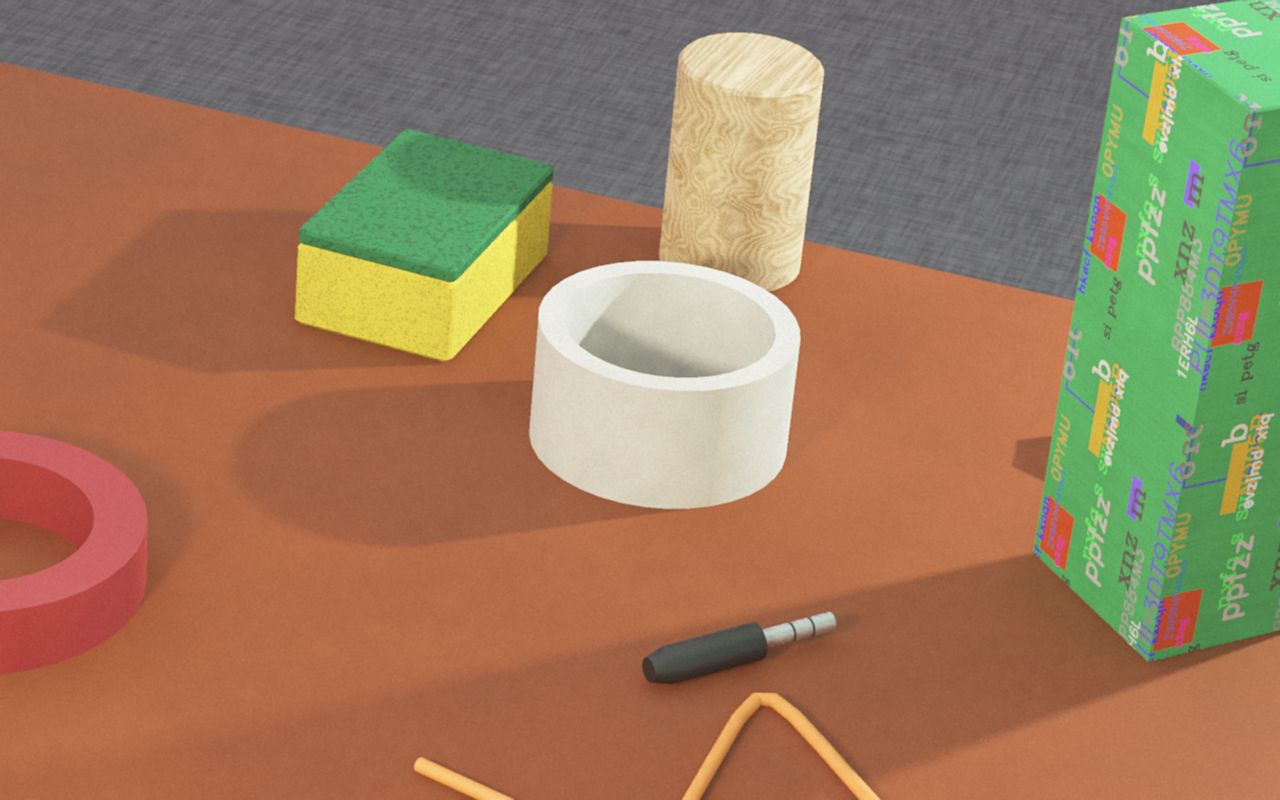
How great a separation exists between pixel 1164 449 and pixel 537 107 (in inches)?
71.39

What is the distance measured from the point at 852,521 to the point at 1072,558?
0.265 feet

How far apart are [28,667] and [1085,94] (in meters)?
2.031

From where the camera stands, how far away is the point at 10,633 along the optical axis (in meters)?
1.138

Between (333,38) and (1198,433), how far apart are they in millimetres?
1948

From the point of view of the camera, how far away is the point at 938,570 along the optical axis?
124.5 cm

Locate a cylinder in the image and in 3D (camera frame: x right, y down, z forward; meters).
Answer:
(741, 157), at (0.039, -0.092, 1.372)

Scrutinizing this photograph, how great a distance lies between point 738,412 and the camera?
125.3 cm

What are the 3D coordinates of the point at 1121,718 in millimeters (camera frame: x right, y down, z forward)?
(157, 104, 1177)

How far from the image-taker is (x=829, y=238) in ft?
9.176

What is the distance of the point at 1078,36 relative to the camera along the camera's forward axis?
3.169 meters

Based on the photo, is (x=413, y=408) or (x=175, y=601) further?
(x=413, y=408)

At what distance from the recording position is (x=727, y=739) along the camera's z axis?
114.1cm

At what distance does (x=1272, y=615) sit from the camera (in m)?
1.224

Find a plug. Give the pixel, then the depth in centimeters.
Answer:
(727,648), 117.3 centimeters

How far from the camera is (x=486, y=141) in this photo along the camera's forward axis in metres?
2.891

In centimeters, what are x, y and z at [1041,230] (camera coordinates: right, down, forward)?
(31.6, -13.3, 283.9)

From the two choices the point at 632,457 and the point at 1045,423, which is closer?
the point at 632,457

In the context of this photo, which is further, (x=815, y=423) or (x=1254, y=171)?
(x=815, y=423)
